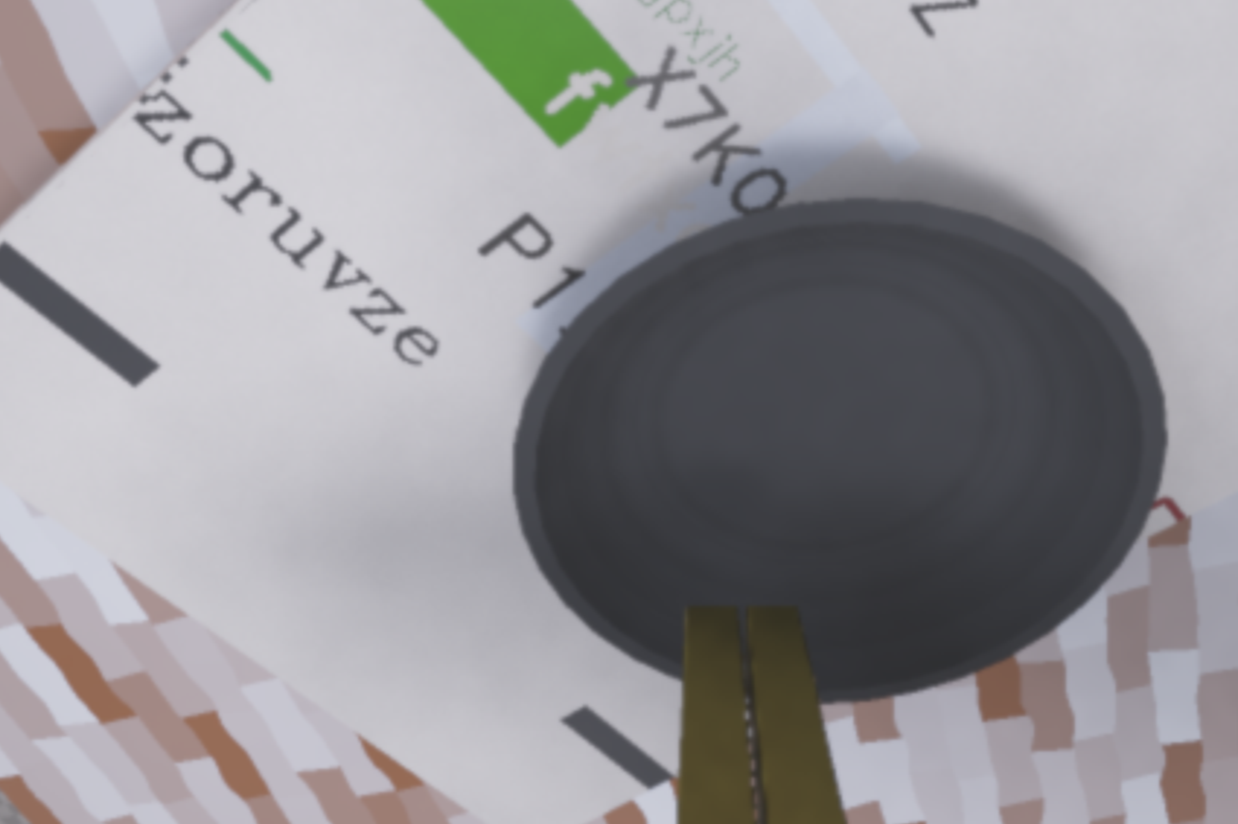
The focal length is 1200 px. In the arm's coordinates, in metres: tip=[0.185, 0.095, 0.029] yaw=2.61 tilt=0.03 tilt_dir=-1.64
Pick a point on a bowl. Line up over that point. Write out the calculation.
Bowl: pixel (843, 441)
Where the gripper would land: (728, 465)
Gap right in the image ≈ 0.016 m
Gap up in the image ≈ 0.004 m
Image right, in the arm's axes = (cos(yaw), sin(yaw)) = (cos(2.61), sin(2.61)) = (-0.862, 0.507)
Image up, in the arm's axes = (-sin(yaw), cos(yaw)) = (-0.507, -0.862)
Move = gap right × image right + gap up × image up = 0.016 × (-0.862, 0.507) + 0.004 × (-0.507, -0.862) = (-0.016, 0.005) m
Target = tip + move = (0.185, 0.095) + (-0.016, 0.005) = (0.169, 0.100) m
Length of the move = √((-0.016)² + 0.005²) = 0.017 m
Lined up to begin with (within 0.02 m)? 0.017 < 0.02, so yes
